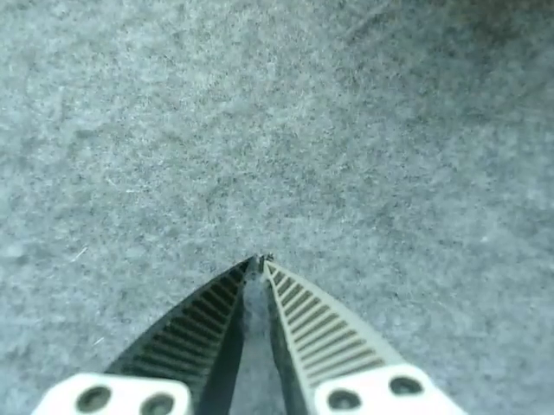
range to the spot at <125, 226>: 14.0 centimetres
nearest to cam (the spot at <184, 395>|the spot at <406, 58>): The spot at <184, 395>
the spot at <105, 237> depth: 14.0 centimetres
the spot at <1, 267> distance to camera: 14.2 centimetres
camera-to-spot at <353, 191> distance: 13.4 centimetres
